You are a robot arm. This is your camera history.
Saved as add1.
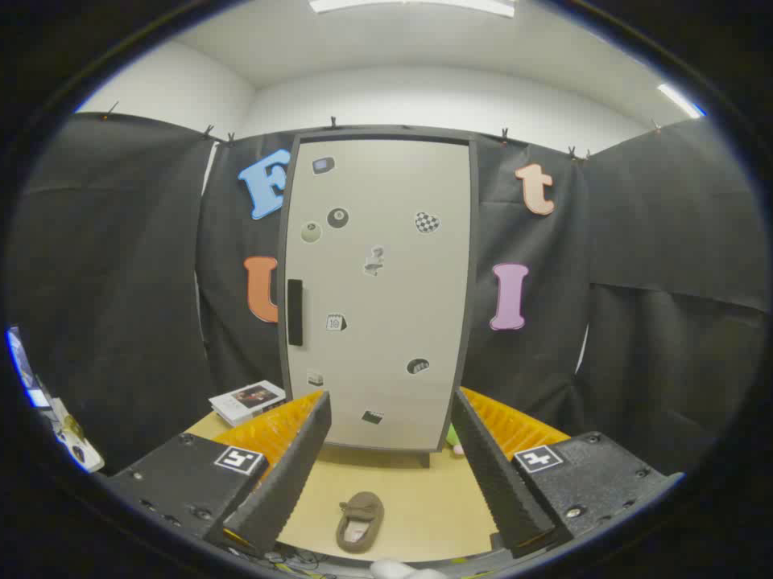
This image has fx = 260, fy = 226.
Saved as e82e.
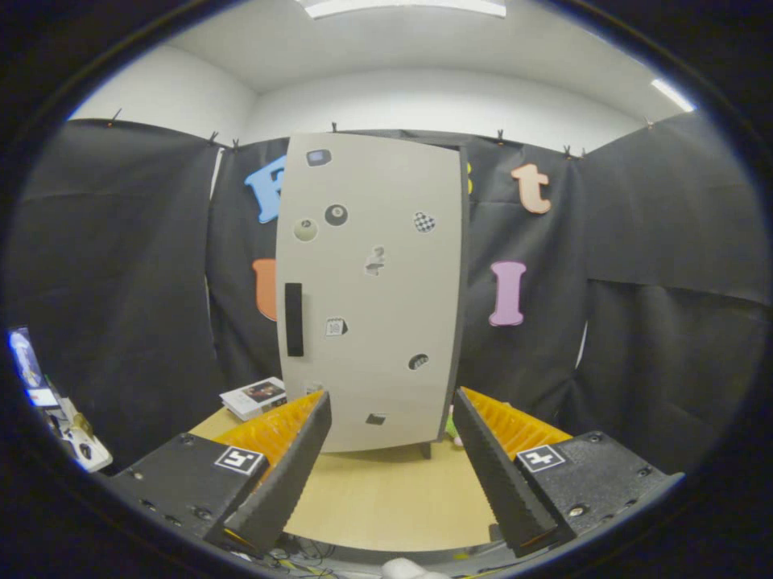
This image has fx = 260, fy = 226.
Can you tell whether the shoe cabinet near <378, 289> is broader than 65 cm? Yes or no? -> no
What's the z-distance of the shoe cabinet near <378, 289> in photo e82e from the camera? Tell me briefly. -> About 49.6 cm.
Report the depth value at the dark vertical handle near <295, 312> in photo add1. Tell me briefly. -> Estimated at 51.3 cm.
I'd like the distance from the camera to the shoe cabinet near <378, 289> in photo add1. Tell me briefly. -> Estimated at 49.9 cm.
